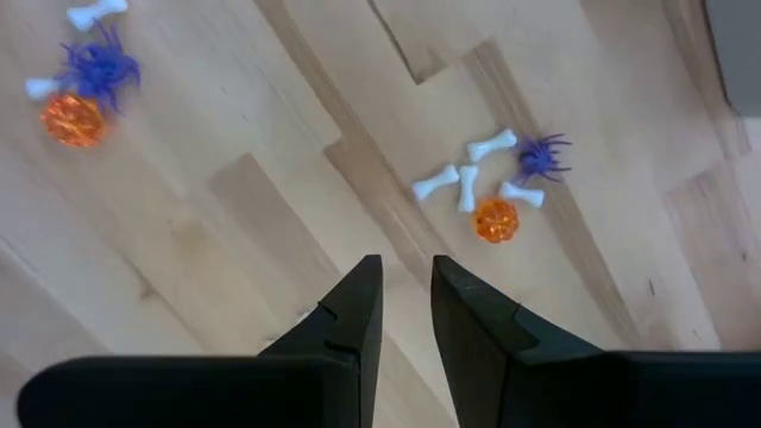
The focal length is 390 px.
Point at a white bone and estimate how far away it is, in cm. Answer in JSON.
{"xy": [505, 140], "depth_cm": 19.7}
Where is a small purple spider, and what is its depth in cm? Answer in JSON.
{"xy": [101, 69], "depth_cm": 17.1}
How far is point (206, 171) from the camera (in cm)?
19.2
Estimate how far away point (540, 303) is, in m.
0.232
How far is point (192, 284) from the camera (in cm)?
20.9
